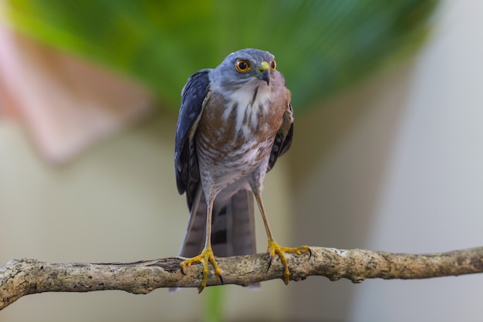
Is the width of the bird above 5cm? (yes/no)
yes

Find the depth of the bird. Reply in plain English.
The bird sits about 66.4cm away.

